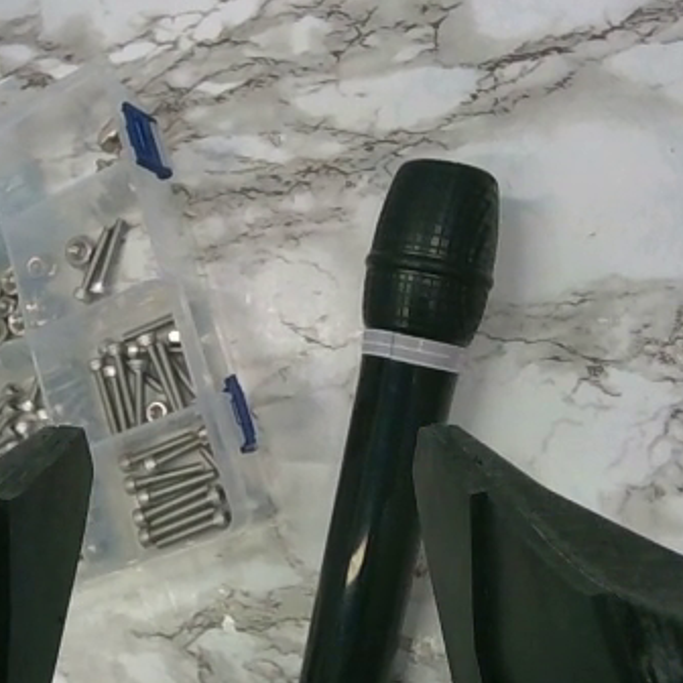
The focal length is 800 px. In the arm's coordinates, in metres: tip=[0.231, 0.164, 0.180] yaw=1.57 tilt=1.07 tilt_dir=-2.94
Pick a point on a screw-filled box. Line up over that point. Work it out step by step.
Screw-filled box: pixel (15, 287)
Where the gripper would land: (404, 457)
Error right in the image ≈ -0.185 m
Error up in the image ≈ 0.081 m
Image right, in the arm's axes = (cos(yaw), sin(yaw)) = (cos(1.57), sin(1.57)) = (0.001, 1.000)
Image up, in the arm's axes = (-sin(yaw), cos(yaw)) = (-1.000, 0.001)
Move = error right * image right + error up * image up = -0.185 * (0.001, 1.000) + 0.081 * (-1.000, 0.001) = (-0.081, -0.185) m
New position = tip + move = (0.231, 0.164) + (-0.081, -0.185) = (0.150, -0.021) m
Length of the move = sqrt((-0.081)^2 + (-0.185)^2) = 0.202 m
Lined up before moving (within 0.02 m)? 0.202 >= 0.02, so no
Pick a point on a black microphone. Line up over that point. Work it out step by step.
Black microphone: pixel (438, 224)
Where the gripper would land: (404, 457)
Error right in the image ≈ 0.016 m
Error up in the image ≈ 0.076 m
Image right, in the arm's axes = (cos(yaw), sin(yaw)) = (cos(1.57), sin(1.57)) = (0.001, 1.000)
Image up, in the arm's axes = (-sin(yaw), cos(yaw)) = (-1.000, 0.001)
Move = error right * image right + error up * image up = 0.016 * (0.001, 1.000) + 0.076 * (-1.000, 0.001) = (-0.076, 0.016) m
New position = tip + move = (0.231, 0.164) + (-0.076, 0.016) = (0.155, 0.180) m
Length of the move = sqrt((-0.076)^2 + 0.016^2) = 0.078 m
Lined up before moving (within 0.02 m)? 0.078 >= 0.02, so no
